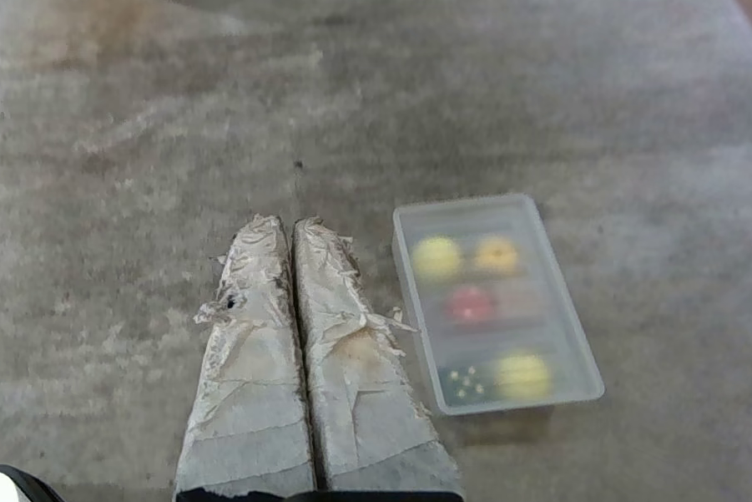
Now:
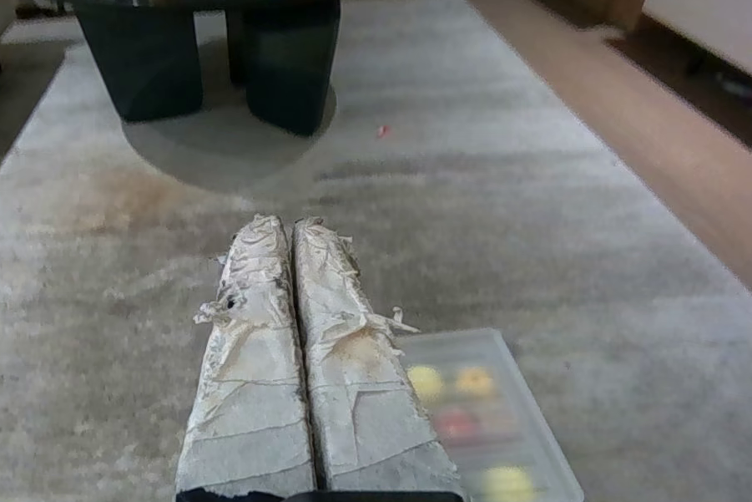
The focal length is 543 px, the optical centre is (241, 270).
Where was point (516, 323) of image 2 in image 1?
[548, 179]
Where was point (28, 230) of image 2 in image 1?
out of view
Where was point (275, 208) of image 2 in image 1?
[273, 31]
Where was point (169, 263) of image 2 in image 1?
[148, 106]
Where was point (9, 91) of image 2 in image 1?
out of view
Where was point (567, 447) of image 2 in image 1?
[588, 323]
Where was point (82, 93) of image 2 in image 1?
out of view
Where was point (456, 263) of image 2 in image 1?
[486, 103]
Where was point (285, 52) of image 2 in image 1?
out of view
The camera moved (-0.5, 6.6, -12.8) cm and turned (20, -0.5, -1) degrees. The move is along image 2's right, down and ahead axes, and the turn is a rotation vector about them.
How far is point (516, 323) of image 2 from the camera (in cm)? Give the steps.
In image 1: (548, 179)
Lens distortion: small
Without the rotation = (548, 179) rotated by (-20, 0.5, 1) degrees = (556, 376)
Parallax in y = 376 - 323 = 53 px
Pixels from centre = 376 - 270 = 106 px
Depth = (focal length * move down - pixels from centre * move ahead) / parallax = (543 * 6.6 - 106 * (-12.8)) / 53 = (3583.8 - (-1356.8)) / 53 = 4940.6 / 53 = 93.2 cm
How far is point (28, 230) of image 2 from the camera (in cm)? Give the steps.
In image 1: out of view, so can't triangulate
Depth by eye ~ 121.3 cm
